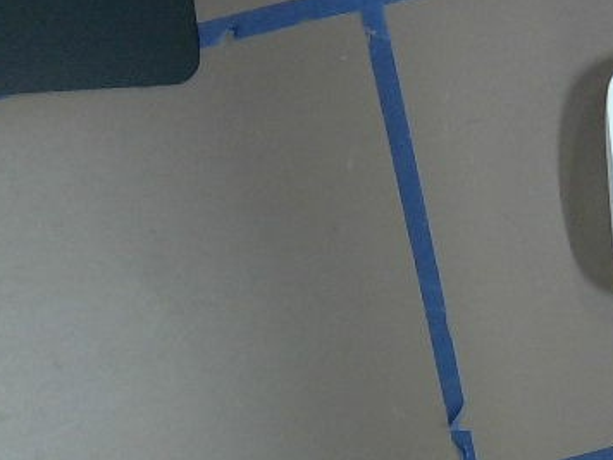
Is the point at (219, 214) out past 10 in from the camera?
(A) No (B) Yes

B

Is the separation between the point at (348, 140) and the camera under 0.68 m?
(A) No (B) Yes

B

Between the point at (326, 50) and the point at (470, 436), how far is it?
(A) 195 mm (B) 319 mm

A

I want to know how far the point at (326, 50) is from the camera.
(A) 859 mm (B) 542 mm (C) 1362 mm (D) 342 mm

D

